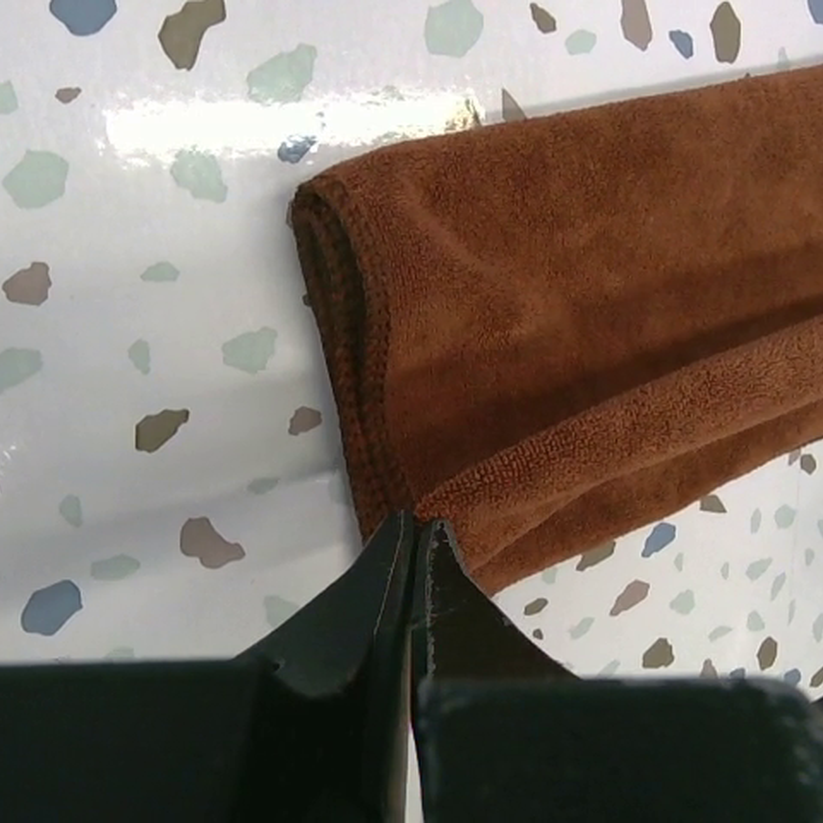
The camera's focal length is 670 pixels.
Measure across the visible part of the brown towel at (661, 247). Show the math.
Physical size ≈ 14.6 cm
Endpoints: (634, 99), (708, 492)
Size in the image = sqrt((708 - 634)^2 + (492 - 99)^2) = 400 px
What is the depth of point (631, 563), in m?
0.267
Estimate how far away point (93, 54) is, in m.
0.148
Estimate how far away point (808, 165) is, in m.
0.249
